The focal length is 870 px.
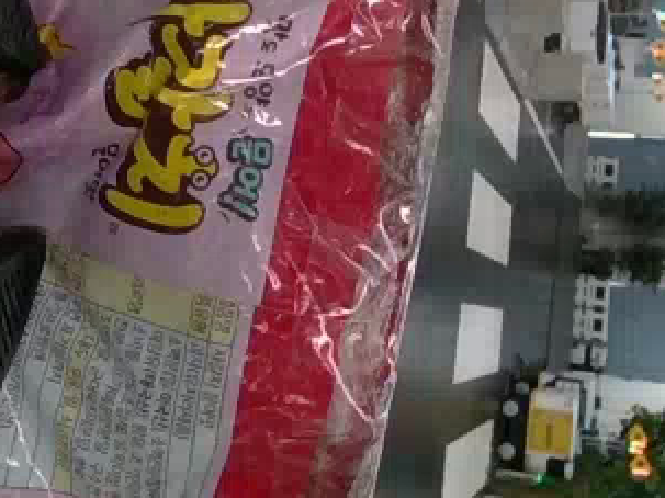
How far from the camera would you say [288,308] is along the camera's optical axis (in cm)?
17.9

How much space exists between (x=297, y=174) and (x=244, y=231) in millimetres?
16

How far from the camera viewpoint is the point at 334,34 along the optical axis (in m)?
0.17

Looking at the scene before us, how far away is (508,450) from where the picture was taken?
6770mm

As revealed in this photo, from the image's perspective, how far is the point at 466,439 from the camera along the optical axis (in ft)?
19.13

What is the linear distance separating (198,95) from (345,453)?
80mm

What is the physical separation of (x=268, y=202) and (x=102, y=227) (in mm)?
35

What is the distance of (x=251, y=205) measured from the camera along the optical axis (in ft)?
0.57

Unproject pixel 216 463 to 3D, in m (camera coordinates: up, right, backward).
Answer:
(-0.045, -0.024, -0.187)

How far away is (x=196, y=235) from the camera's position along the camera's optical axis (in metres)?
0.18

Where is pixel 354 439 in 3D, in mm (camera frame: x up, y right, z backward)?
(-39, 5, -185)

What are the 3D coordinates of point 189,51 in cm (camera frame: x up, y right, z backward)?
(3.9, -2.8, -17.0)

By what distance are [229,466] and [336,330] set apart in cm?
3.7

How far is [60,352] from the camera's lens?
0.611ft

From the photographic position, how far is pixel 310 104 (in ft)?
0.57

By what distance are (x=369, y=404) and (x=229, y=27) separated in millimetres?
83

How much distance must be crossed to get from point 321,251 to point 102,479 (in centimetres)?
6.8

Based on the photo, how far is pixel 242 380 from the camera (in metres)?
0.18
